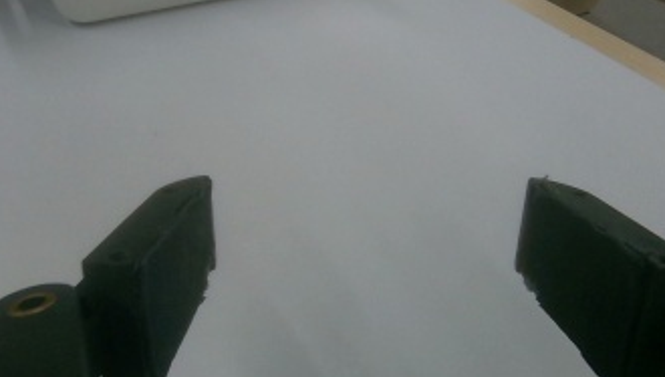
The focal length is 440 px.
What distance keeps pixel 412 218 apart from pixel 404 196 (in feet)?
0.049

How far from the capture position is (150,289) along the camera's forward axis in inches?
2.66

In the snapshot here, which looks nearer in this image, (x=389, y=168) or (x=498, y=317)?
(x=498, y=317)

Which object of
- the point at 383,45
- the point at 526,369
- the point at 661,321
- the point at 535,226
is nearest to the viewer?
the point at 661,321

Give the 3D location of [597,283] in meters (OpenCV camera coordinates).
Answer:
(0.046, 0.016, 0.077)

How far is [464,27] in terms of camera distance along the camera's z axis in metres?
0.378

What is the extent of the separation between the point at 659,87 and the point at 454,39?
16.5 cm

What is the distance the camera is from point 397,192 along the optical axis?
0.792ft

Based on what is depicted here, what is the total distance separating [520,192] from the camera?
0.826 ft

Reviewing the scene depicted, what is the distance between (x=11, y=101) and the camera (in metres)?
0.254

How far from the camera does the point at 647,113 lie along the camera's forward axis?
319 mm

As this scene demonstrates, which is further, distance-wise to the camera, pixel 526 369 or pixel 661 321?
pixel 526 369

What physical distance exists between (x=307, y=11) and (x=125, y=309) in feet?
1.126

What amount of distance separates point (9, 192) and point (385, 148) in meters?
0.201

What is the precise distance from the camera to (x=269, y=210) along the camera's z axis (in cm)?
22.3

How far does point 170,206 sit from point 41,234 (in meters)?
0.157

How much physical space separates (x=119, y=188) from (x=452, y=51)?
0.867 feet

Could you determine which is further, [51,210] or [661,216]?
[661,216]

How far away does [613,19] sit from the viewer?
2.113 meters

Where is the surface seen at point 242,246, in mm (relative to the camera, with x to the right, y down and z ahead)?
(-42, 27, 208)

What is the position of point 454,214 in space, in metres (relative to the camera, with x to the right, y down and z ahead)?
(0.065, 0.014, 0.235)

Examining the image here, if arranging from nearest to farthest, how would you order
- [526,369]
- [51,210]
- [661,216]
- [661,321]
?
[661,321] < [526,369] < [51,210] < [661,216]

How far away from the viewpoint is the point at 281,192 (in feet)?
0.761
